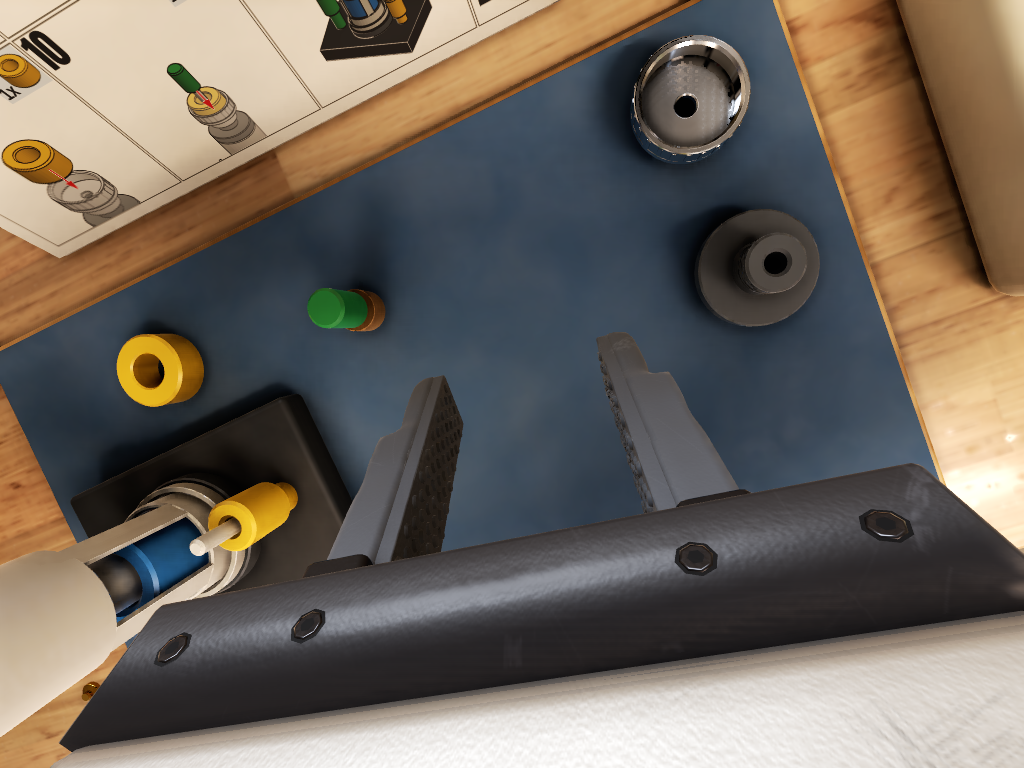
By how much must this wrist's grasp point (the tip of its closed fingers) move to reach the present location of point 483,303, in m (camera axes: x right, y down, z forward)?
(-0.021, -0.047, 0.127)

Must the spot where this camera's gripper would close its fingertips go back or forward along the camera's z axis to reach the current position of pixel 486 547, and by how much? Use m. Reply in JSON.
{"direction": "back", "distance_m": 0.086}

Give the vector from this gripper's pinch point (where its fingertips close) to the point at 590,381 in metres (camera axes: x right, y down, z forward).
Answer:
(0.041, -0.001, 0.125)

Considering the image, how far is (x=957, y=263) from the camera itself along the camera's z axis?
0.843 feet

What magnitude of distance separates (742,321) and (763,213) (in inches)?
2.14

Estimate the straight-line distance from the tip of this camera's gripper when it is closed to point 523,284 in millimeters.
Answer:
136

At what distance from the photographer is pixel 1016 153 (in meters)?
0.211

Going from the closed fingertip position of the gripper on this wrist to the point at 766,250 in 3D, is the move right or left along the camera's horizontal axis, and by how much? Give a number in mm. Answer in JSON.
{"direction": "right", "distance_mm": 114}

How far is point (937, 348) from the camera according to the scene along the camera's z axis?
263 mm

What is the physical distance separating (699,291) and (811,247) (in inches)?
2.21

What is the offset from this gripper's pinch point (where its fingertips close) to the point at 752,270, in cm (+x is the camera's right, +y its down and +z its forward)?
(10.8, -5.3, 7.0)

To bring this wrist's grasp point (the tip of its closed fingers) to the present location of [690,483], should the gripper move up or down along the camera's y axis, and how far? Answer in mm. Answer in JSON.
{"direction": "down", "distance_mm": 18}

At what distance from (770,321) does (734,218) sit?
56 mm

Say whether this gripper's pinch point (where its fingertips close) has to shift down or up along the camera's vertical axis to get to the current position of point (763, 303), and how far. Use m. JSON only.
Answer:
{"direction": "up", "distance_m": 0.041}

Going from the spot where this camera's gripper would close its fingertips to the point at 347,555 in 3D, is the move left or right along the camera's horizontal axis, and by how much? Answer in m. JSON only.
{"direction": "left", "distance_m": 0.036}

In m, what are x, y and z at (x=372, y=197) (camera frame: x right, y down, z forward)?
(-0.082, -0.110, 0.280)

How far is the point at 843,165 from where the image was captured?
0.258m

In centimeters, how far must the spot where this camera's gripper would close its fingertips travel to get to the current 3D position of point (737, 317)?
15.1

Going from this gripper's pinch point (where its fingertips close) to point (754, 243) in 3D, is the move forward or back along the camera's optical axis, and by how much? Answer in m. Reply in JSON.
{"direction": "forward", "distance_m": 0.070}

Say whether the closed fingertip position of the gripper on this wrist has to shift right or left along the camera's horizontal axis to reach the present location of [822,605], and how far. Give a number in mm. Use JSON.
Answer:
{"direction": "right", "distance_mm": 26}
